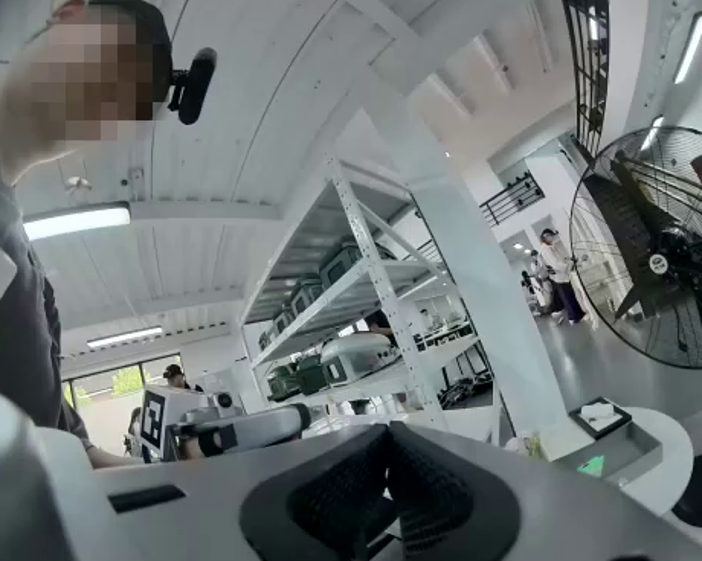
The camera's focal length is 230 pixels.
1. How much distance lies between the spot at pixel (240, 130) and the spot at pixel (212, 212), point to point? Report lengths in m. Digits only.
0.77
2. Let me check the distance from the spot at pixel (276, 144) to the spot at pixel (272, 124). Report lengths in m. Digits only.
0.19
3. From this vantage point, how far off is the spot at pixel (276, 144)? Report lengths in m. Digits only.
1.74
4. Find the distance between the spot at pixel (331, 349) and the spot at pixel (278, 145). Report lengths in m. Digits only.
1.63
5. Tell me the distance from the viewpoint to the spot at pixel (212, 212). Report lengths in m. Digits only.
1.97
6. What's the camera's distance to the spot at pixel (240, 130)? Report lengths in m. Digits only.
1.52
7. quick check: the spot at pixel (272, 124) or the spot at pixel (331, 349) closer to cam?
spot at pixel (331, 349)
